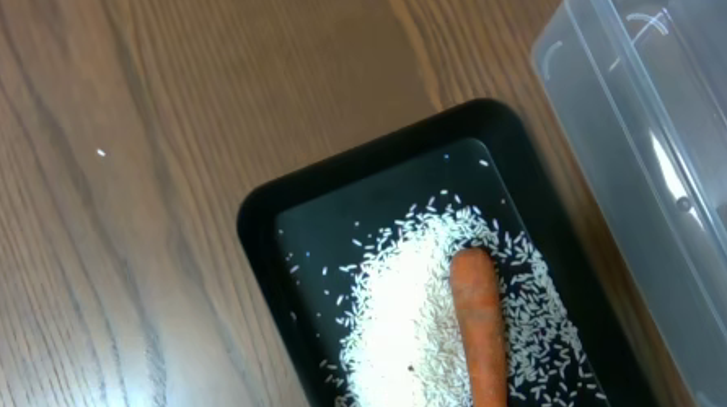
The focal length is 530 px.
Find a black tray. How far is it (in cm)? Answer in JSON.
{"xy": [341, 199], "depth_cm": 35.4}
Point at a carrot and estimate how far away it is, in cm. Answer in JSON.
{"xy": [475, 280], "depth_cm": 32.6}
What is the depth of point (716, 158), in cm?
37.1
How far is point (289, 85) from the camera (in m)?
0.365
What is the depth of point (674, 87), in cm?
37.6
